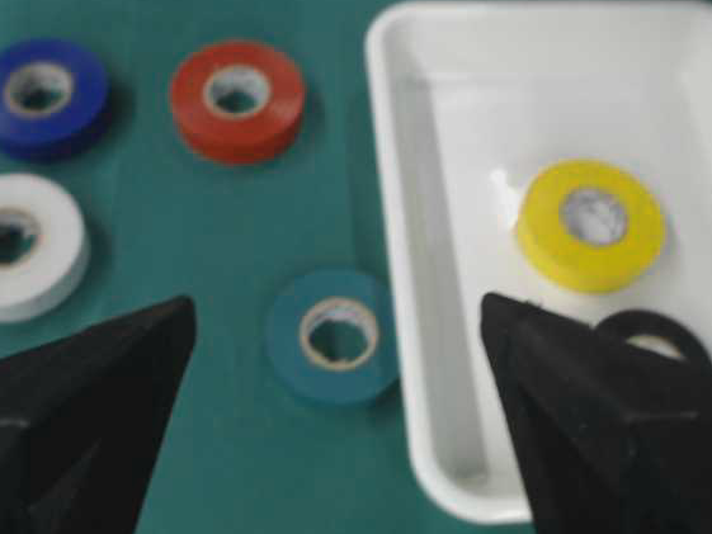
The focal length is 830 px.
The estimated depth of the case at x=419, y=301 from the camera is 38.0 centimeters.
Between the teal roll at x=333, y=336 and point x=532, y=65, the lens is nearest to the teal roll at x=333, y=336.
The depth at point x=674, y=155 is 47.5 centimeters.
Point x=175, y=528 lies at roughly 35.5 centimeters from the camera.
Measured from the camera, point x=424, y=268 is 41.7 centimeters away.
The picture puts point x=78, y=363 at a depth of 11.0 centimeters.
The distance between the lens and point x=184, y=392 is 38.6 centimeters.
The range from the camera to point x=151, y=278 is 41.4 centimeters.
